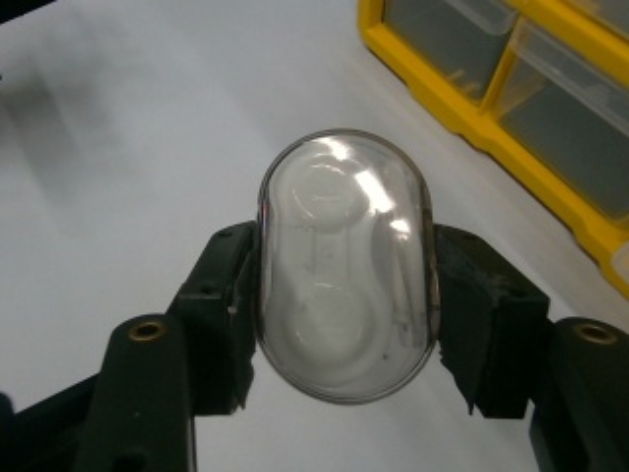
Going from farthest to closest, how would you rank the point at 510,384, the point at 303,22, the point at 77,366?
1. the point at 303,22
2. the point at 77,366
3. the point at 510,384

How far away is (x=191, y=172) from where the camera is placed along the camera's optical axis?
331 millimetres

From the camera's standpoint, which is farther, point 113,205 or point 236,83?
point 236,83

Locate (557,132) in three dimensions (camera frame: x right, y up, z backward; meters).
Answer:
(0.148, 0.063, -0.265)

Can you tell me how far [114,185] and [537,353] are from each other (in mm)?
327

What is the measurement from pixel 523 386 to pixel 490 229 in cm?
24.1

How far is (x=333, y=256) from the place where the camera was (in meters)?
0.089

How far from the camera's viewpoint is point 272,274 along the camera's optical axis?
9.1 cm

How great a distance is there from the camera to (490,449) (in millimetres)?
241

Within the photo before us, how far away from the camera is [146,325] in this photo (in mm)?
69

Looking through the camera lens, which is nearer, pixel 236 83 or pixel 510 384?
pixel 510 384

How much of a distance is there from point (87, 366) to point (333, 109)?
0.859 ft

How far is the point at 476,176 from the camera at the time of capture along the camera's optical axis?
0.317 metres

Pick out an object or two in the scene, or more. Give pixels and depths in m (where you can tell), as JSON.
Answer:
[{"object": "clear oval case", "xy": [346, 266]}, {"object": "yellow drawer organiser", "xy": [561, 118], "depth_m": 0.258}]

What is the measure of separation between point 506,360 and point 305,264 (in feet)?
0.134

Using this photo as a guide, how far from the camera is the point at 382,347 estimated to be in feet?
0.283

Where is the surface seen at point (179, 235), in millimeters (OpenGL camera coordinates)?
(-98, 1, -308)

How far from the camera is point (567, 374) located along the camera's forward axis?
63 millimetres
